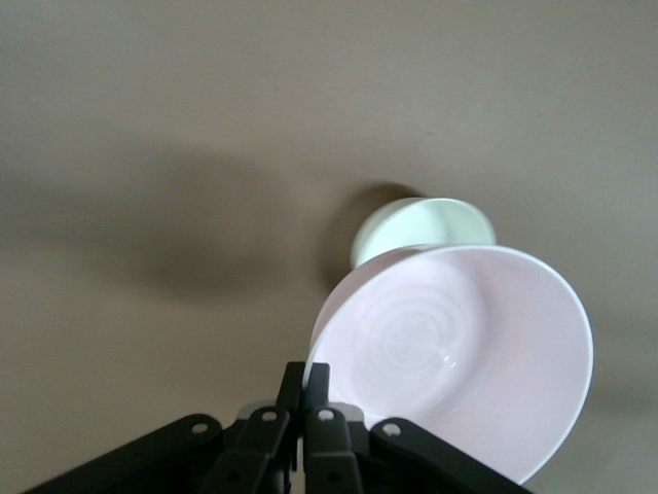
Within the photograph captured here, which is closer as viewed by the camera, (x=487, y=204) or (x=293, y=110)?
(x=293, y=110)

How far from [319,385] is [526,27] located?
0.31 meters

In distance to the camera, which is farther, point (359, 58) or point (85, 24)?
point (359, 58)

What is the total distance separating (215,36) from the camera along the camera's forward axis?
0.25 metres

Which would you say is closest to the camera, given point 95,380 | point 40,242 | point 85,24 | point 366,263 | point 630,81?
point 366,263

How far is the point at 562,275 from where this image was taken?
0.40m

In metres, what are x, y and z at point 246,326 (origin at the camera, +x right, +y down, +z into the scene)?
(-0.072, 0.063, 0.334)

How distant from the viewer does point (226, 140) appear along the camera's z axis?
278 mm

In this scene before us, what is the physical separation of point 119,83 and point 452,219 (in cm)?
25.6

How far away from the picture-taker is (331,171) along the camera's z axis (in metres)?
0.30

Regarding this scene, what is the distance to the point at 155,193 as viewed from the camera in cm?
27.8

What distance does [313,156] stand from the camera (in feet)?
0.98

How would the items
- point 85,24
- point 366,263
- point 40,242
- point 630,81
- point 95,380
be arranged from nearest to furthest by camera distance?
point 366,263, point 85,24, point 40,242, point 95,380, point 630,81

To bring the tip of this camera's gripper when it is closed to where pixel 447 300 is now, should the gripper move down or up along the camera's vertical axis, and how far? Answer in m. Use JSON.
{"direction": "up", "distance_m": 0.040}

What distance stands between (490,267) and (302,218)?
0.17m

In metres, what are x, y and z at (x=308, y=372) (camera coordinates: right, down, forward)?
(-0.009, 0.044, 0.147)

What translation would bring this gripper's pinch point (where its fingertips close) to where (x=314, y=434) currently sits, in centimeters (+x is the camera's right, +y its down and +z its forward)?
(0.5, -1.1, -5.2)

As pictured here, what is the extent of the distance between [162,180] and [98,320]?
4.73 inches

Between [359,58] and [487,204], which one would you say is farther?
[487,204]

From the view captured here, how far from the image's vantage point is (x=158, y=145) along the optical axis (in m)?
0.27

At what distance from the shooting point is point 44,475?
0.34 metres

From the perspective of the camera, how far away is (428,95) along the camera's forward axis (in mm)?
303

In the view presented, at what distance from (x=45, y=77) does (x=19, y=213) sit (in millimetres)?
89

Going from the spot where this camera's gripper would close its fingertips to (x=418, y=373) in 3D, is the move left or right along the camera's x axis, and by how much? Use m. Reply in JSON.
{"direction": "right", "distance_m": 0.052}

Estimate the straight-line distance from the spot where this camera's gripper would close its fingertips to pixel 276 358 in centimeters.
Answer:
19.6

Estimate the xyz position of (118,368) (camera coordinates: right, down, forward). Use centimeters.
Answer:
(-17.2, 9.4, 31.8)
